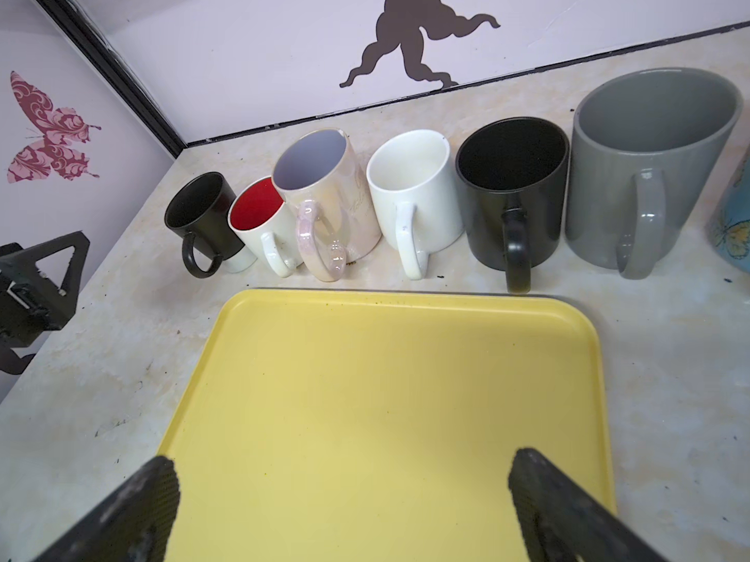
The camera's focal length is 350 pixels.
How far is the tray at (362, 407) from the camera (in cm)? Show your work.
Real size ≈ 38.8 cm
Edges: (162, 443), (608, 443)
Size in the image = 608 - 162 = 446 px
Depth = focal length * real size / size in the image = 350 * 38.8 / 446 = 30.4 cm
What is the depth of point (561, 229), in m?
0.320
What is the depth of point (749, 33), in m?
0.354
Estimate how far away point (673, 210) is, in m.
0.225
